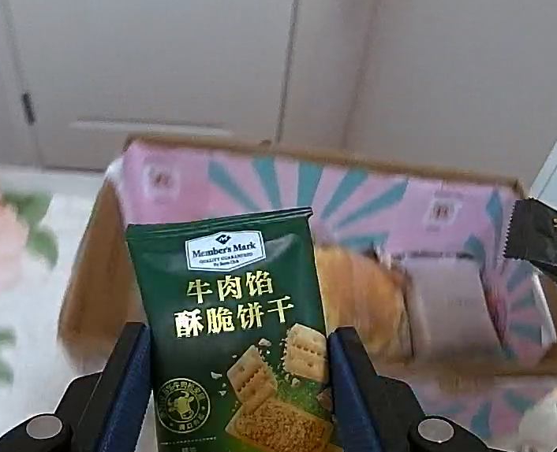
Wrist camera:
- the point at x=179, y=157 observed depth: 0.35 meters
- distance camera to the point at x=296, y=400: 0.11 meters
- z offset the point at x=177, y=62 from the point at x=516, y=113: 0.71 meters
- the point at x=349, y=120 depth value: 1.32 meters
